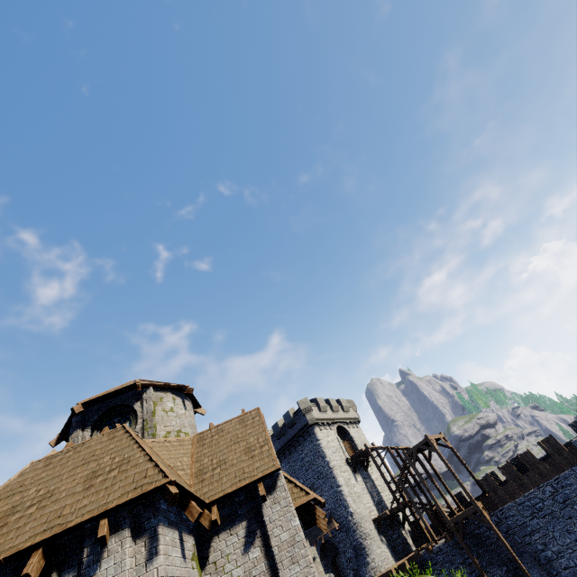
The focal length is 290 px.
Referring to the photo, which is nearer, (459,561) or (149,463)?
(149,463)

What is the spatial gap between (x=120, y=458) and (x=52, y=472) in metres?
2.33

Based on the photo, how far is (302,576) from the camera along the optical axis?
7949mm

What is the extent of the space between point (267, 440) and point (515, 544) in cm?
2623

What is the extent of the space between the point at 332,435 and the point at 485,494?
1569 cm

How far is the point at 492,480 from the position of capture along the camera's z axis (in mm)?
24578

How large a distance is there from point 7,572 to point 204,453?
18.7 ft

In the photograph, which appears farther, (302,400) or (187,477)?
(302,400)

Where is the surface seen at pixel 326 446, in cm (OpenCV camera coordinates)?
(445, 1836, 3347)

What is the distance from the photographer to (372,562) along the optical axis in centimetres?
2597

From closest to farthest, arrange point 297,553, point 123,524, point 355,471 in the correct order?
point 123,524 < point 297,553 < point 355,471

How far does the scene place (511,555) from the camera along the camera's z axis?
21.9 meters

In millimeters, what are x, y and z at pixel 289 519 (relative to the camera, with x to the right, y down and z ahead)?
(41, 7089, 8844)

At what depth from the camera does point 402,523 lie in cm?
3153

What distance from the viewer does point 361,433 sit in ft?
130

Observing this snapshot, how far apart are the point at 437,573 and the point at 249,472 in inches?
1068

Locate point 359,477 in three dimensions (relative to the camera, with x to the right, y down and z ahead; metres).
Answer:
(8.07, 21.54, 32.91)

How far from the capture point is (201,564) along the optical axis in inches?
331

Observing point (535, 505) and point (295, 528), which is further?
point (535, 505)

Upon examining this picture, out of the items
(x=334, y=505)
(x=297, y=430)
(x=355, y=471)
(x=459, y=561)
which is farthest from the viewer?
(x=297, y=430)

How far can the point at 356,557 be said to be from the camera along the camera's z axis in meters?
27.3

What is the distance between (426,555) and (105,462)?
30747 millimetres

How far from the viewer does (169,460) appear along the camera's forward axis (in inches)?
421
